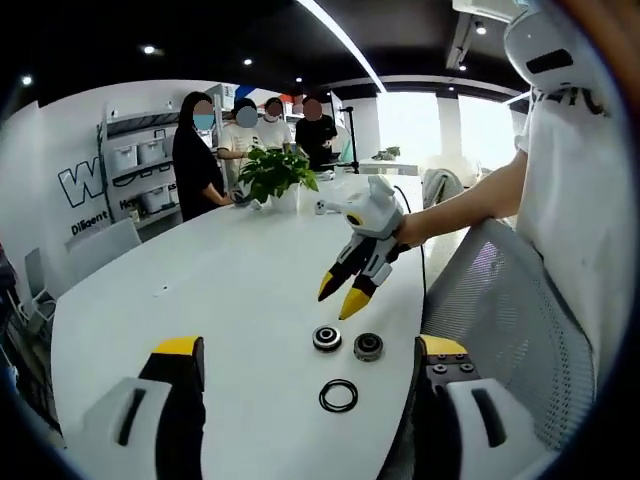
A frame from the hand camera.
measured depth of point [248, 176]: 0.85 m
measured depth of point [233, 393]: 0.22 m
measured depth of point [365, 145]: 5.17 m
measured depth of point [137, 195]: 1.81 m
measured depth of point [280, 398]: 0.21 m
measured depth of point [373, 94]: 4.55 m
